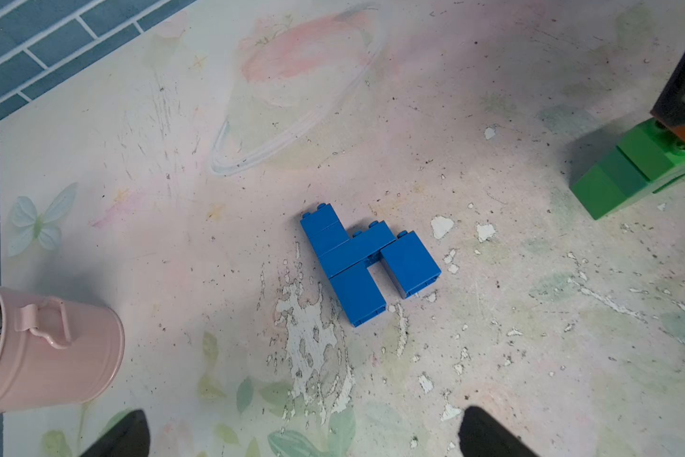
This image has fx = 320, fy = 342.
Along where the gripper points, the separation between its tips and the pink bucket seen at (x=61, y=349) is 12.7 cm.
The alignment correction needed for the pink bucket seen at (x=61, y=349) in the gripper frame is 19.5 cm to the left and 10.6 cm down.
